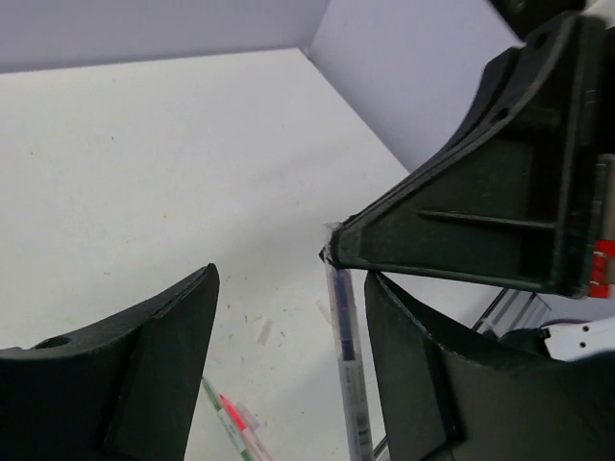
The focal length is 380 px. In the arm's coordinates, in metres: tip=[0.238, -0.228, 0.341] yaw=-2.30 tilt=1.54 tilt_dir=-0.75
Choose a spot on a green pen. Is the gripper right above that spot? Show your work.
Green pen: at (212, 396)
Spot straight below the gripper: (170, 422)
Offset right in the image ≈ 0.039 m
Offset up in the image ≈ 0.030 m
Image right, in the arm's axes = (cos(yaw), sin(yaw)) = (cos(-2.30), sin(-2.30)) = (-0.666, -0.746)
Image up, in the arm's axes = (-sin(yaw), cos(yaw)) = (0.746, -0.666)
Move = offset right · image right + offset up · image up = 0.039 · (-0.666, -0.746) + 0.030 · (0.746, -0.666) = (-0.004, -0.049) m
New position = tip + move = (0.238, -0.228) + (-0.004, -0.049) = (0.234, -0.277) m
Length of the move = √((-0.004)² + (-0.049)²) = 0.049 m
Lined up (within 0.02 m)? 0.049 ≥ 0.02, so no
